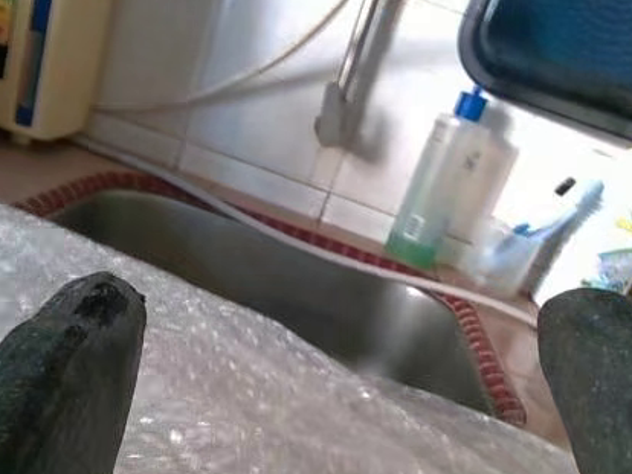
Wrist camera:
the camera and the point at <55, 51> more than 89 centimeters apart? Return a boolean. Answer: false
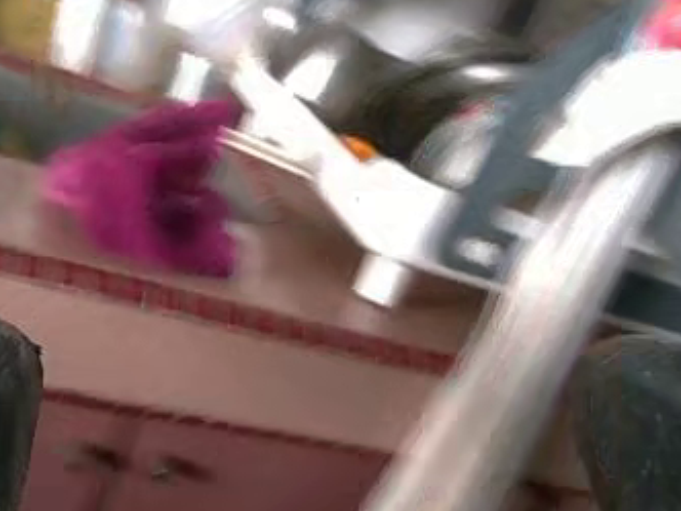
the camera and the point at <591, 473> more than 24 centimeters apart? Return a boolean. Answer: false
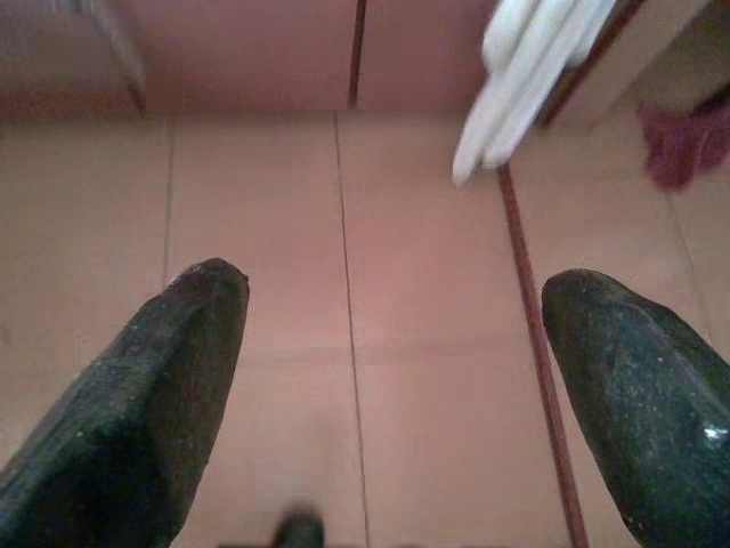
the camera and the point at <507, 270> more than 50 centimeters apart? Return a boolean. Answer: true
